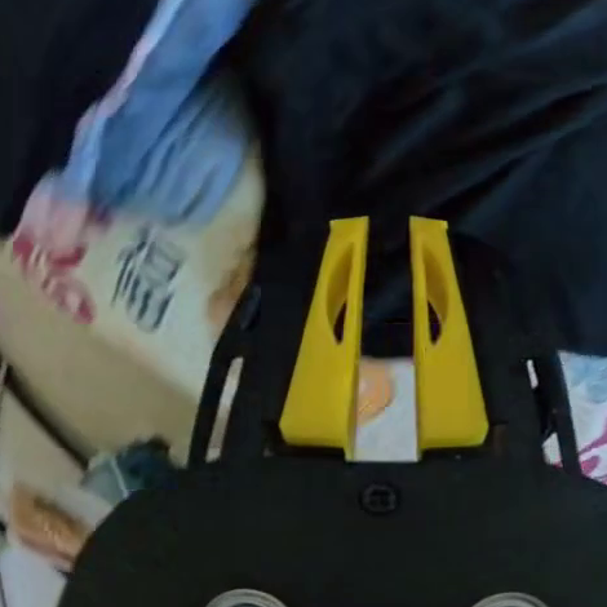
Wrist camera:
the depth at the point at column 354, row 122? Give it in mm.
about 270 mm
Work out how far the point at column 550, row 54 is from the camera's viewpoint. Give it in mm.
about 199 mm
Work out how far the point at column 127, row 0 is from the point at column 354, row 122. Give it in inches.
about 7.8 in
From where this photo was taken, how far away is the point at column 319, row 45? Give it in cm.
about 24.1 cm
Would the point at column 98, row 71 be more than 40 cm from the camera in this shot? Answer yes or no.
no
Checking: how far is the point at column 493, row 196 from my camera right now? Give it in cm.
about 25.3 cm
